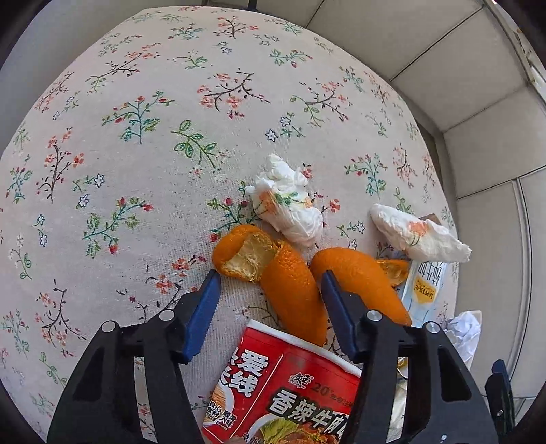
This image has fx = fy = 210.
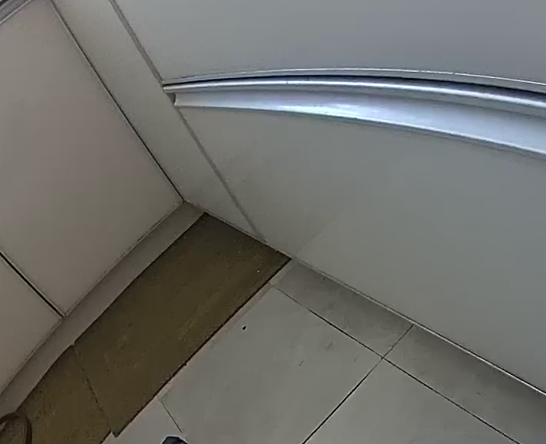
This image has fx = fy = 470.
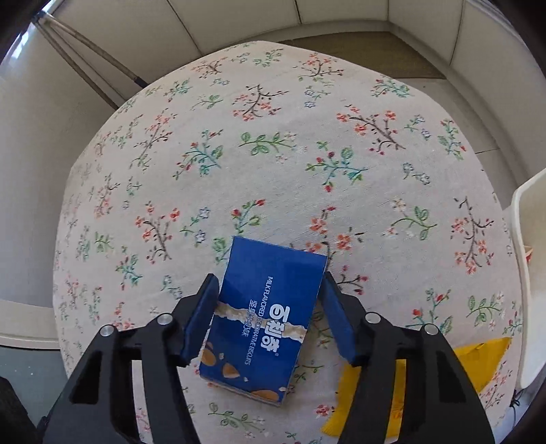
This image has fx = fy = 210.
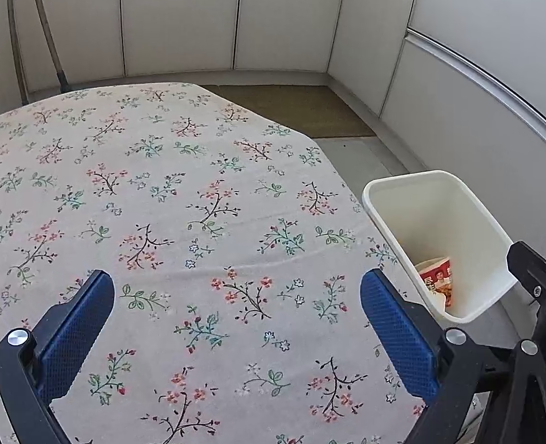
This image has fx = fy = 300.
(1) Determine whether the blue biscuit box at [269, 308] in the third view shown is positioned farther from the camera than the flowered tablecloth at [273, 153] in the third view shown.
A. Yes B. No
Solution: B
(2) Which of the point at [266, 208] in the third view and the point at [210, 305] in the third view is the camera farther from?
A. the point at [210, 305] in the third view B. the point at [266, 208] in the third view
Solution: B
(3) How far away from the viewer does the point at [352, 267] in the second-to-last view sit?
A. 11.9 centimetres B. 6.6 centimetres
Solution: A
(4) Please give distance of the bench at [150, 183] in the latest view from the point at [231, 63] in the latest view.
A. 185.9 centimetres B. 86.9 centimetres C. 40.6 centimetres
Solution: B
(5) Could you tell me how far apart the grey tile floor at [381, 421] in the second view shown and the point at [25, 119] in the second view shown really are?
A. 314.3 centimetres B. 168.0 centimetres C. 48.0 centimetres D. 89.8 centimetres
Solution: D
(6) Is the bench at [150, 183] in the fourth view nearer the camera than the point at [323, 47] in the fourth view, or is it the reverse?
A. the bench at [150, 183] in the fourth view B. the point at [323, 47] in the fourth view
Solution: A
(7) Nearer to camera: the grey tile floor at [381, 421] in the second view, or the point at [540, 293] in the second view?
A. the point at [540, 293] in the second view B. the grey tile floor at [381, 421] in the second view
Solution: A
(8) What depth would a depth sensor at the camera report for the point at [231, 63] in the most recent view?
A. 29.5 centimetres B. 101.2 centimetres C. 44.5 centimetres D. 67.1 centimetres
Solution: B
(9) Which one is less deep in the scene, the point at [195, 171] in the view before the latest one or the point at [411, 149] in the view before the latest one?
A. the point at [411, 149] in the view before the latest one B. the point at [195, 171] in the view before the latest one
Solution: A
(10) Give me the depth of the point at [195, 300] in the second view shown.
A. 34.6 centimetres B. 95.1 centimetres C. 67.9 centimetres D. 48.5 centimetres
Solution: B
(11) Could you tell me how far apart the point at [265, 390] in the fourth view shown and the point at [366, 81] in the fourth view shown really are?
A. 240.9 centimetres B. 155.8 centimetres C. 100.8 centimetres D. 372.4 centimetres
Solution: C
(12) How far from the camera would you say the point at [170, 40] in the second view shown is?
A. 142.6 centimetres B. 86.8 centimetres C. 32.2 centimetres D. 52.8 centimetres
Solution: D
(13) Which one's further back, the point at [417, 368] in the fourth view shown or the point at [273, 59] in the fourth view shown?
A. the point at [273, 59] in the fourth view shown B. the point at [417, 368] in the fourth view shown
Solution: A
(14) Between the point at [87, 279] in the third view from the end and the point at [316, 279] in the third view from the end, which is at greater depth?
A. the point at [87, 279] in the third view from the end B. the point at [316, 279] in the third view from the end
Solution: A
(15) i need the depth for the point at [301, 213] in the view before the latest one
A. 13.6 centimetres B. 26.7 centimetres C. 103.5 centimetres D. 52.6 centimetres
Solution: A
